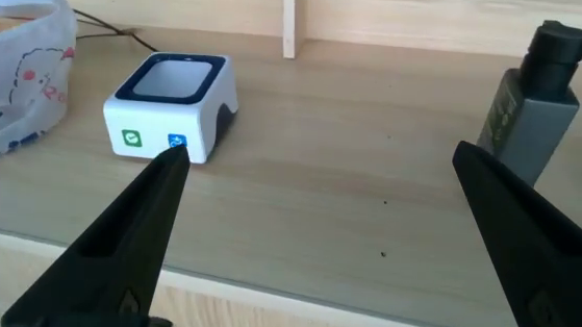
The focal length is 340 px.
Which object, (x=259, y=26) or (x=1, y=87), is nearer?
(x=1, y=87)

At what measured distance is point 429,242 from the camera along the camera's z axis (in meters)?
0.254

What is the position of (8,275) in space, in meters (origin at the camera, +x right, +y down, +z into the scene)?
(-0.257, 0.102, 0.317)

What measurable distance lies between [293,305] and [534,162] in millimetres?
194

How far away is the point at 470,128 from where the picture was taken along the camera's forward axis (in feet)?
1.241

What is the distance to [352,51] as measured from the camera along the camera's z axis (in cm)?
56.8

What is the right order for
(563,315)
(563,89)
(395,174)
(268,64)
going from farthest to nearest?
(268,64) > (395,174) > (563,89) > (563,315)

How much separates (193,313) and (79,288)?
0.720ft

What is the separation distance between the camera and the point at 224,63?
0.358 m

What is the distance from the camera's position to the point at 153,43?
2.003 ft

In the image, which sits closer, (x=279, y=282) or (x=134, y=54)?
(x=279, y=282)

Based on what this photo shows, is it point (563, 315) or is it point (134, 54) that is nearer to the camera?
point (563, 315)

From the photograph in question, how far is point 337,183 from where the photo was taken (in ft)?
1.004

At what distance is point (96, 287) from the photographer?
67 mm

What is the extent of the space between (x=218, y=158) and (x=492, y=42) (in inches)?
19.02

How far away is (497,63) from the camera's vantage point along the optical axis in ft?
1.725

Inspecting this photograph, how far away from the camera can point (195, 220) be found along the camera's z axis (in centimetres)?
27.4

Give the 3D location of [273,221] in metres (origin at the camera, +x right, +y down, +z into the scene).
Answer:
(-0.014, 0.046, 0.272)

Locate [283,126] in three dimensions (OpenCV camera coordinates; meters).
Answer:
(-0.008, -0.041, 0.386)

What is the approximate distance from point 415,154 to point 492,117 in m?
0.084

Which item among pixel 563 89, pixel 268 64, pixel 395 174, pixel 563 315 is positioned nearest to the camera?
pixel 563 315

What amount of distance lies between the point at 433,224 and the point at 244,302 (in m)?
0.156

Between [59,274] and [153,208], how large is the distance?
2.4cm
